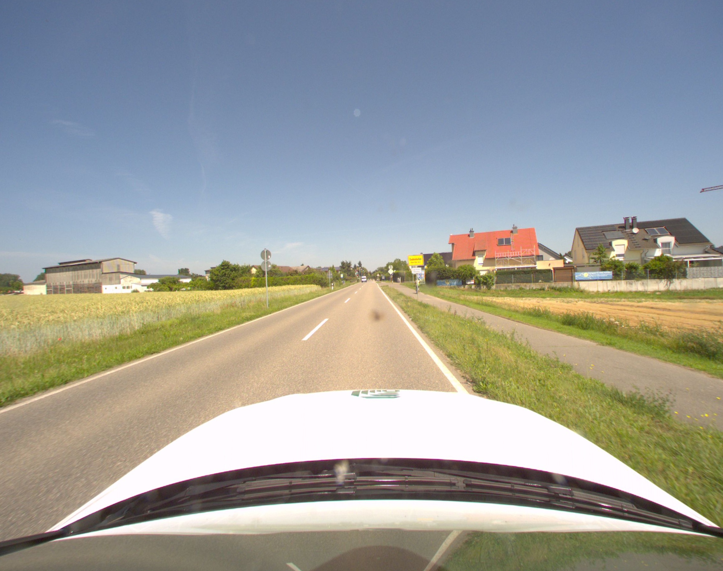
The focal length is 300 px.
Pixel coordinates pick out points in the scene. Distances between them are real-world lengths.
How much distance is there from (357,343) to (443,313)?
20.9ft

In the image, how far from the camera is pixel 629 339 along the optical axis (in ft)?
27.1

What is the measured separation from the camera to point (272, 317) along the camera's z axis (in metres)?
13.5

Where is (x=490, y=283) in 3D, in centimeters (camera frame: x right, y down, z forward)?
(1901, -31, 4304)

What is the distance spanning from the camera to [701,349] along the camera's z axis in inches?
259

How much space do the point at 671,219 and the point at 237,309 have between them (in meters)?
65.6

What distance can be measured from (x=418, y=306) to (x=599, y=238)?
165 feet

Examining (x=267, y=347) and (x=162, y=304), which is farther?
(x=162, y=304)

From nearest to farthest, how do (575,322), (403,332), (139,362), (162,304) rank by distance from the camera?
(139,362), (403,332), (575,322), (162,304)

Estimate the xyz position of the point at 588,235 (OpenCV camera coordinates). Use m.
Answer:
(38.85, -8.47, 49.41)

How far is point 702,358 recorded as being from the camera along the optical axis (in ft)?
20.5

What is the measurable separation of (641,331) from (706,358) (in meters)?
2.19

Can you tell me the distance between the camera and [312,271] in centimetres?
5936

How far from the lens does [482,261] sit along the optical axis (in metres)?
52.6

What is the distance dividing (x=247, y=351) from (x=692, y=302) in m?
33.8

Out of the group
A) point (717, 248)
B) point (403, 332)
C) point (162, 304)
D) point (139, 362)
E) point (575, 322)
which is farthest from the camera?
point (717, 248)

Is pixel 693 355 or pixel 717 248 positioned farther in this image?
pixel 717 248

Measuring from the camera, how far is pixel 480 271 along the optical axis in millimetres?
52706

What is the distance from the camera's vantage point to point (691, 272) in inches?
1316

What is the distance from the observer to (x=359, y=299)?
22318 millimetres

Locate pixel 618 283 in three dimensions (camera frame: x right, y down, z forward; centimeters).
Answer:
(3257, -24, 3655)

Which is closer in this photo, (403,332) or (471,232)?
(403,332)

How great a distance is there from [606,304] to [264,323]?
81.3ft
